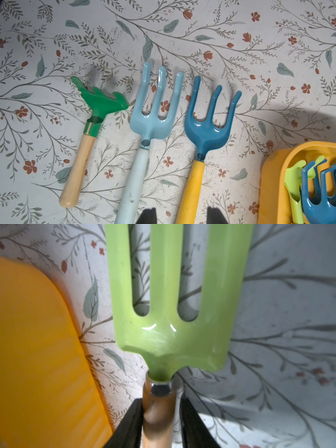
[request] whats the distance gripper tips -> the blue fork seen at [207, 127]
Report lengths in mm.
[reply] 172
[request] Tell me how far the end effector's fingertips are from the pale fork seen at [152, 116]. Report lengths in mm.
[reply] 172
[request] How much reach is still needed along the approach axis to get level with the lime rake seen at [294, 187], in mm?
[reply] 119
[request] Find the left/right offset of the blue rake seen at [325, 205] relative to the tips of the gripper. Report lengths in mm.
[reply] 211 to the right
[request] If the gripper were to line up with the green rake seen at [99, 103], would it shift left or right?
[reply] left
